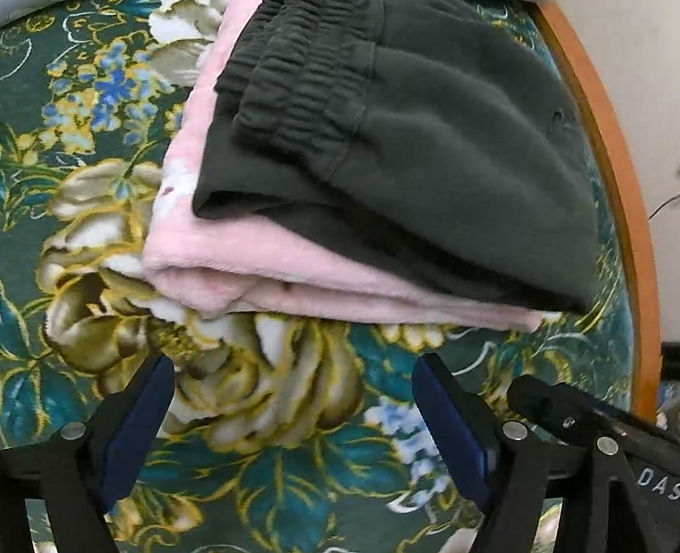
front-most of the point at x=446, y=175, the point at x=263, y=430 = the point at x=446, y=175
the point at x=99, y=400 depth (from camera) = 18.7 centimeters
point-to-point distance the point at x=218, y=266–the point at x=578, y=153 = 24.3 centimeters
